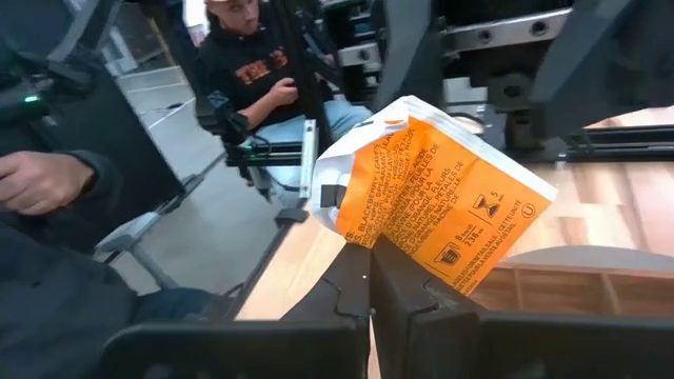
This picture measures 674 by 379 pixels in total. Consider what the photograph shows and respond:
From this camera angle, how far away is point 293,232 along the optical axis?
0.581 m

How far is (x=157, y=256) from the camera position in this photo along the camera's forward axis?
6.621ft

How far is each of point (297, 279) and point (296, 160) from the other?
333mm

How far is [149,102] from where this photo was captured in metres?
4.405

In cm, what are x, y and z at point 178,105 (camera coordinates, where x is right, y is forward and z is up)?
(-191.5, 419.3, 105.9)

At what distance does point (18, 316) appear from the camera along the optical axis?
548 millimetres

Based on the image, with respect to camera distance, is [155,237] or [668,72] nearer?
[668,72]

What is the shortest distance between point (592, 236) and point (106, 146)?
7.734 ft

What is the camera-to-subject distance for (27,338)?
554mm

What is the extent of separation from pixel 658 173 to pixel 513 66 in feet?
1.652

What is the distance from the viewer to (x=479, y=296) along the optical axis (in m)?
0.391

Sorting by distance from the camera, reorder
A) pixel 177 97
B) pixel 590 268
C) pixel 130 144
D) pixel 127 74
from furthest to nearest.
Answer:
pixel 127 74 → pixel 177 97 → pixel 130 144 → pixel 590 268

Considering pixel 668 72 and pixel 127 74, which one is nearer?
pixel 668 72

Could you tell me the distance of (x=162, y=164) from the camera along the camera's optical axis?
2402 millimetres

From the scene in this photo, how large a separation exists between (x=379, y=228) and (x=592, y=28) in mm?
78

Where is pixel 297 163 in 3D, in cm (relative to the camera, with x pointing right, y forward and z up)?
(-8.0, 75.5, 6.2)

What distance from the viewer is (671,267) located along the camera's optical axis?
1.206 ft

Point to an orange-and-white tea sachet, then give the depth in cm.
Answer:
(432, 200), 10.9 cm
